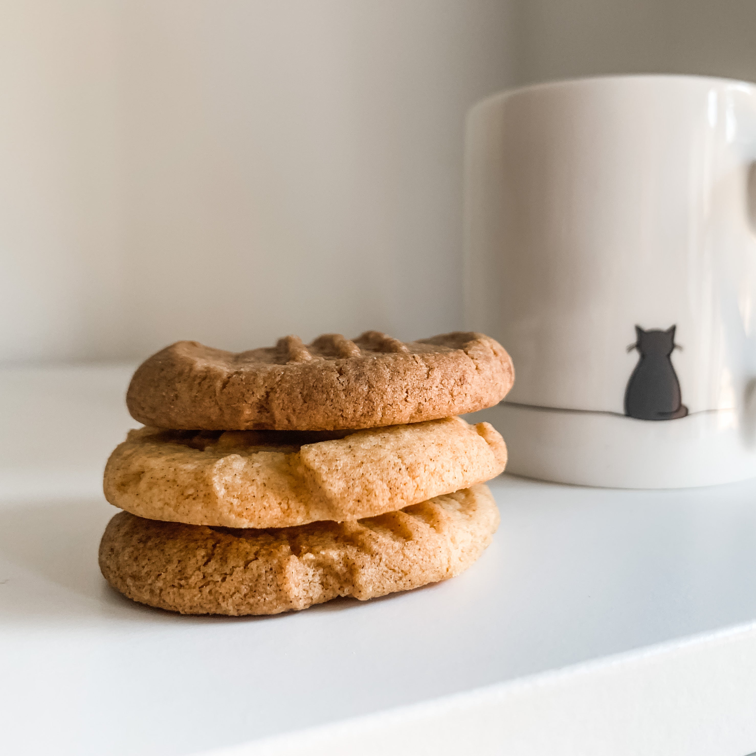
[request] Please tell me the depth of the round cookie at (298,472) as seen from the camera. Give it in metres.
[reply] ~0.17 metres
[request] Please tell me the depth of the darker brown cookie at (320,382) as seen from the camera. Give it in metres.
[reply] ~0.18 metres
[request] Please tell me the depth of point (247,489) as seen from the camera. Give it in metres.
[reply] ~0.17 metres
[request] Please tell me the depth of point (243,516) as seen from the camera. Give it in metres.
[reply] ~0.17 metres
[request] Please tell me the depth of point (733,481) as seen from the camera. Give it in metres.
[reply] ~0.25 metres
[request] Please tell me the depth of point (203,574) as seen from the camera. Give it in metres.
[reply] ~0.17 metres
